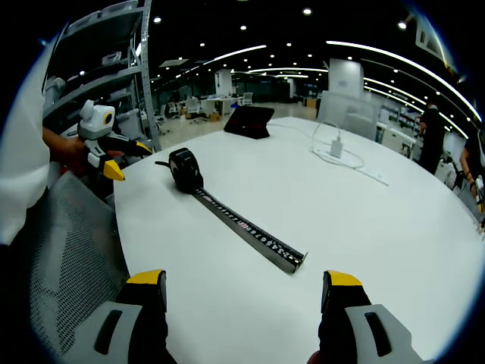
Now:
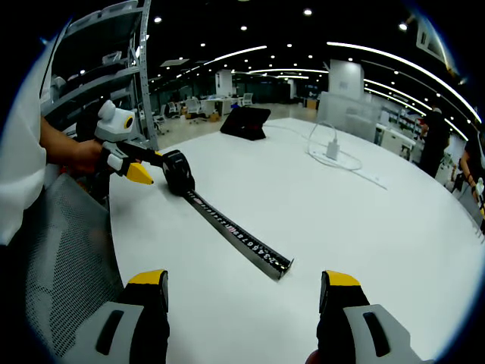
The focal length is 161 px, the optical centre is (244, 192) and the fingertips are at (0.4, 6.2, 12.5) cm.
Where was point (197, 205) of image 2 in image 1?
[207, 203]
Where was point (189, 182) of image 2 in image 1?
[198, 180]
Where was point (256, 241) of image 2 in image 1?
[269, 237]
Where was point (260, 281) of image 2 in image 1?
[272, 276]
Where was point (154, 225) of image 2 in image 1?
[163, 223]
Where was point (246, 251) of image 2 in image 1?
[260, 246]
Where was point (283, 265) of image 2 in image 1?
[297, 259]
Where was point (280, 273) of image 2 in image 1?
[294, 267]
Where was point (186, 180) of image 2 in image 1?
[195, 177]
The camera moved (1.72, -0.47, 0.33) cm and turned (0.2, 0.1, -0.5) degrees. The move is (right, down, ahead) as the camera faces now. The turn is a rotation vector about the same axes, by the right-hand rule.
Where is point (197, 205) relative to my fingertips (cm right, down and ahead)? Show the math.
Match in image 1: (207, 203)
Lens distortion: small
Corrected for the turn = (207, 203) rotated by (-0.2, -0.1, 0.5) degrees = (207, 203)
Parallax in x = 207 − 197 = 10 px
Pixels from centre = 207 − 244 = -37 px
Depth = (focal length × move right − pixels from centre × move ahead) ÷ parallax = (161 × 1.72 − (-37) × 0.33) ÷ 10 = (276.92 − (-12.21)) ÷ 10 = 289.13 ÷ 10 = 28.9 cm
Right of the camera ≈ -8.7 cm
Down from the camera ≈ 2.5 cm
From the fingertips = (right, down, depth) − fingertips = (-8.7, 2.5, 28.9) − (0.4, 6.2, 12.5) = (-9.1, -3.7, 16.4) cm
If I closed now, would that point be between the fingertips? no
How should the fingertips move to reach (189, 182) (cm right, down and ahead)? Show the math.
Match in image 1: (198, 180)
Lens distortion: small
Corrected for the turn = (198, 180) rotated by (-0.2, -0.1, 0.5) degrees = (198, 180)
Parallax in x = 198 − 189 = 9 px, too small to triangulate
Depth ≈ 31.3 cm
Right of the camera ≈ -11.1 cm
Down from the camera ≈ -2.0 cm
From the fingertips = (right, down, depth) − fingertips = (-11.1, -2.0, 31.3) − (0.4, 6.2, 12.5) = (-11.5, -8.2, 18.8) cm
If I closed now, would that point be between the fingertips? no
